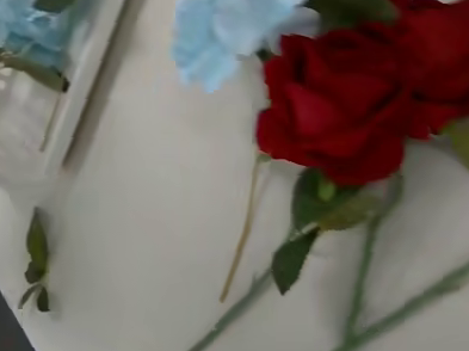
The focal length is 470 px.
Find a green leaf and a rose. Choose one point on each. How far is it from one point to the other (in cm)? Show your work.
Green leaf: at (287, 264), depth ≈ 29.3 cm
Rose: at (352, 108), depth ≈ 24.3 cm
Difference in the image plane ≈ 9.4 cm
Depth difference = 29.3 - 24.3 = 5.0 cm
Distance = √(difference in the image plane² + depth difference²) = √(9.4² + 5.0²) = 10.6 cm
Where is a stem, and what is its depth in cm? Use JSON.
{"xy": [468, 272], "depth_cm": 27.7}
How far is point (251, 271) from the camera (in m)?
0.39
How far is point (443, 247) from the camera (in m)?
0.29
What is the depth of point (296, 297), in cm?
35.2
